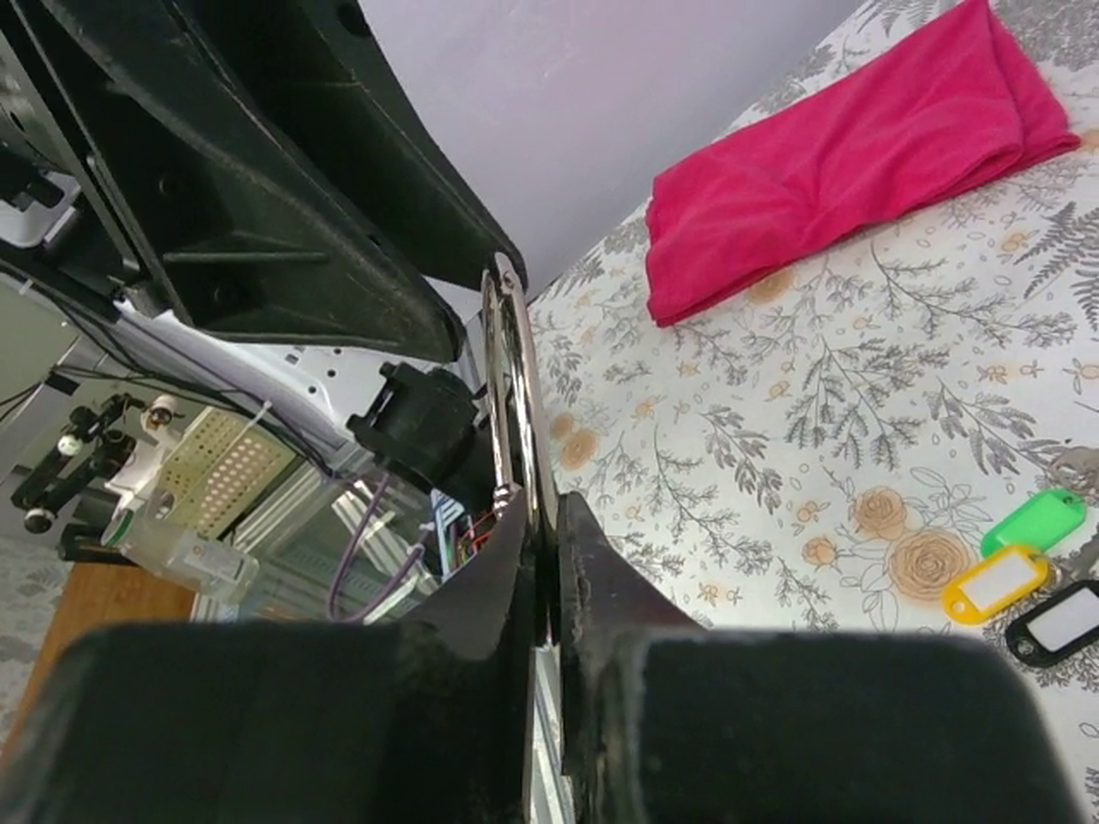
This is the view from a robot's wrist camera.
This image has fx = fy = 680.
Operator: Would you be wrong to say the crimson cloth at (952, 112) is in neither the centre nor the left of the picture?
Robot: No.
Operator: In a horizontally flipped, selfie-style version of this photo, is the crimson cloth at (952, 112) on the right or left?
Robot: Left.
